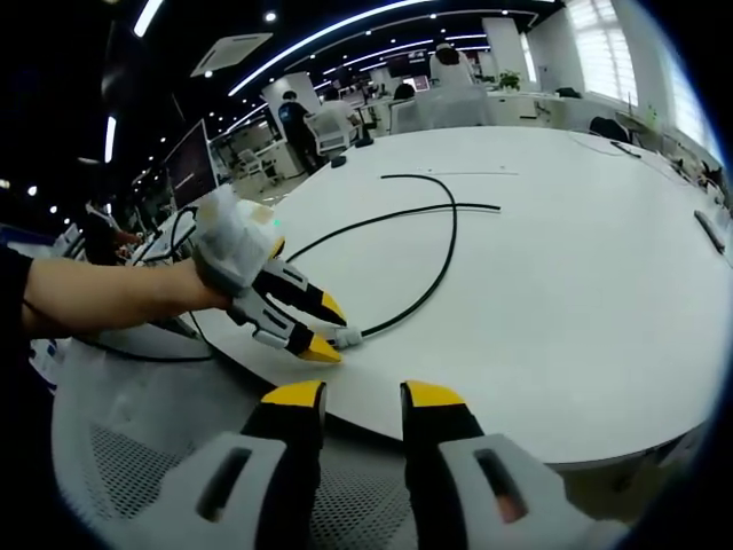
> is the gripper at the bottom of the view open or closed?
It's open, with a clear gap between its two jaws.
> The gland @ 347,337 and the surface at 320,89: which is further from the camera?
The surface at 320,89 is deeper.
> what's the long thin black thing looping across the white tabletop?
It's a cable.
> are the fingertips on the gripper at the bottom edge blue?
No, they're yellow.
